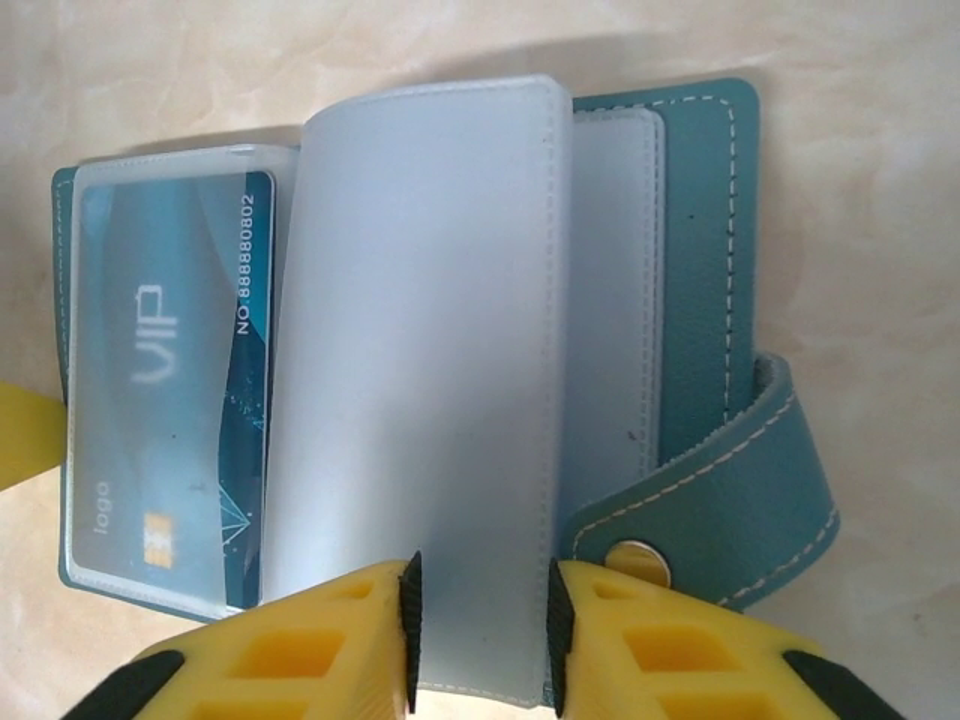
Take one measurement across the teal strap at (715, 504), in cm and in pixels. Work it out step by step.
True span ≈ 2.3 cm
Edge pixels: (677, 459), (784, 584)
Span in the image = √((784 - 677)² + (584 - 459)²) = 165 px
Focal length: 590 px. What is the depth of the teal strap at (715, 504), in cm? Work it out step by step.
Depth = focal length × true span / span in the image = 590 × 2.3 / 165 = 8.2 cm
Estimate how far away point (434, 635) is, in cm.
9.8
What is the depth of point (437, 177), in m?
0.096
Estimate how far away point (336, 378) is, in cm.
10.2
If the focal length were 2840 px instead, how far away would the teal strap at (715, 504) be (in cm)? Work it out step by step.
Depth = focal length × true span / span in the image = 2840 × 2.3 / 165 = 39.6 cm
